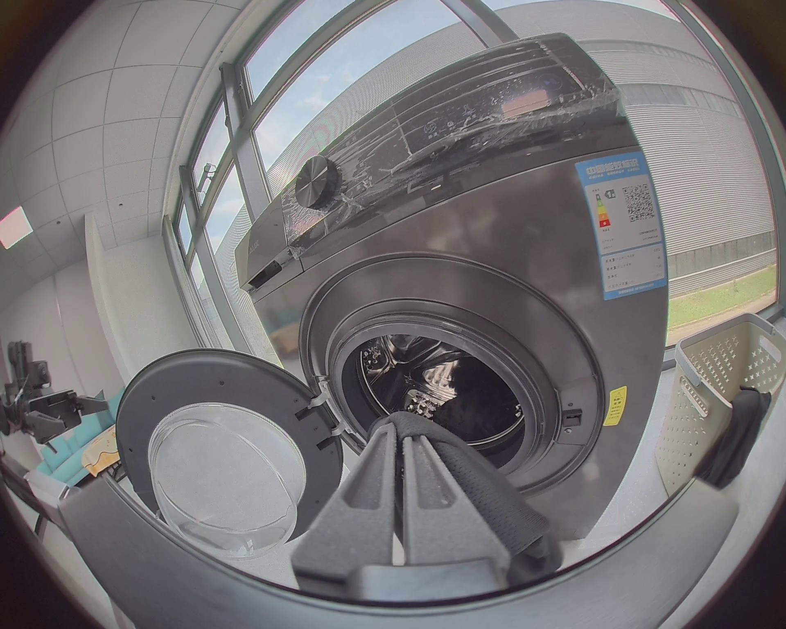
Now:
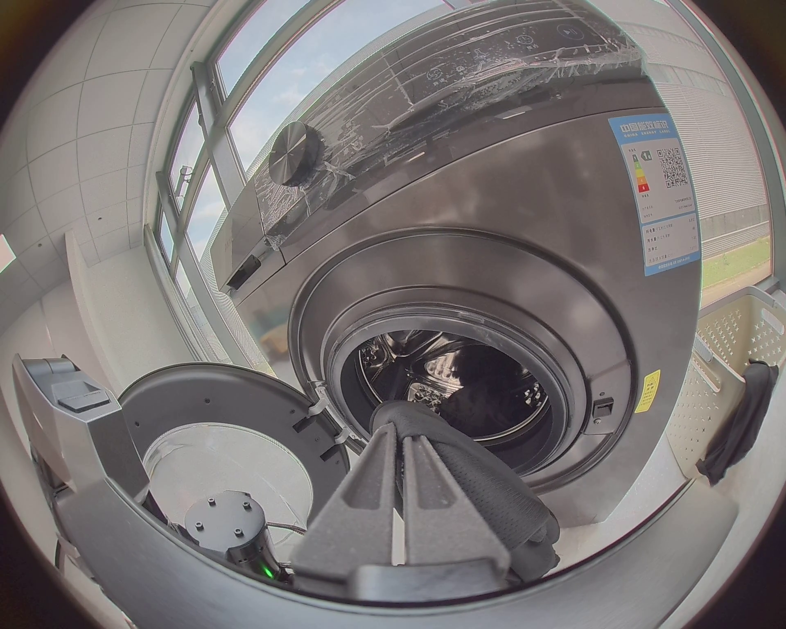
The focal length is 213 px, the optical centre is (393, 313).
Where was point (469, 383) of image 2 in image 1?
[462, 393]
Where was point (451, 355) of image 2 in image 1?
[449, 365]
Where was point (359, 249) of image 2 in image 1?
[365, 265]
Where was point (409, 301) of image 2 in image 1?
[403, 311]
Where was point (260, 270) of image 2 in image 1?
[279, 275]
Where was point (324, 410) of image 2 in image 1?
[325, 403]
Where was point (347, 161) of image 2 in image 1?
[359, 195]
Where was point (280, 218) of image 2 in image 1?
[302, 233]
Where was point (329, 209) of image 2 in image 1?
[344, 229]
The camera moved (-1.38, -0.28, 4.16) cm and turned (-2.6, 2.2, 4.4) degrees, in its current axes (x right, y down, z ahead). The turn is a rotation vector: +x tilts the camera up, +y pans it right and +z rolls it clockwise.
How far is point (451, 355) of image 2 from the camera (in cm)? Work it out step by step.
In image 1: (449, 365)
Lens distortion: small
Without the rotation = (449, 365) rotated by (2.6, -2.2, -4.4) degrees = (443, 350)
Parallax in x = 443 - 451 = -8 px, too small to triangulate
Depth by eye ~ 56.5 cm
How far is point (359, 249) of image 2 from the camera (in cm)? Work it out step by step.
In image 1: (365, 265)
Lens distortion: small
Without the rotation = (365, 265) rotated by (2.6, -2.2, -4.4) degrees = (352, 257)
Parallax in y = 257 - 249 = 8 px, too small to triangulate
Depth by eye ~ 18.4 cm
